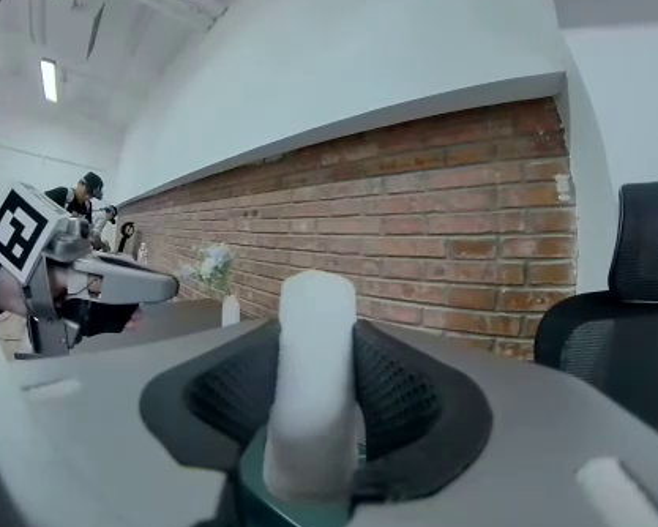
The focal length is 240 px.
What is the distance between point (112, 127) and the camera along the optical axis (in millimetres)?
2613

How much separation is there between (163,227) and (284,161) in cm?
146.4

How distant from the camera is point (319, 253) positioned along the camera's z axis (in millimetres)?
773

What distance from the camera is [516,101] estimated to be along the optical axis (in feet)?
1.317

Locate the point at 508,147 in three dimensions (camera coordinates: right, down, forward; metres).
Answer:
(0.427, -0.245, 0.436)

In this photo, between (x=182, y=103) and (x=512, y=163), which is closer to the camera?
(x=512, y=163)

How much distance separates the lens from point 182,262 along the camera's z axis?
1.425m

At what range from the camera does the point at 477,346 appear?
52.0 cm

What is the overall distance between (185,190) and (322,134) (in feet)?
4.144

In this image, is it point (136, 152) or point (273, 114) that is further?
point (136, 152)

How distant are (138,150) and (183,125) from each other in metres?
1.567

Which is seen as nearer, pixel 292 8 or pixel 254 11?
pixel 292 8

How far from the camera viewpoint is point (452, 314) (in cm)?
55.2

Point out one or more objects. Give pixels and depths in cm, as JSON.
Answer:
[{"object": "white roll", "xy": [317, 388], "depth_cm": 10.9}]

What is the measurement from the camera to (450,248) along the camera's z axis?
1.784ft

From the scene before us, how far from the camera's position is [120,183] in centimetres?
265.7

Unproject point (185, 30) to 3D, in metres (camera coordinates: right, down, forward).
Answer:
(-1.542, -2.352, 1.471)

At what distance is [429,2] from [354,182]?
22.04 inches
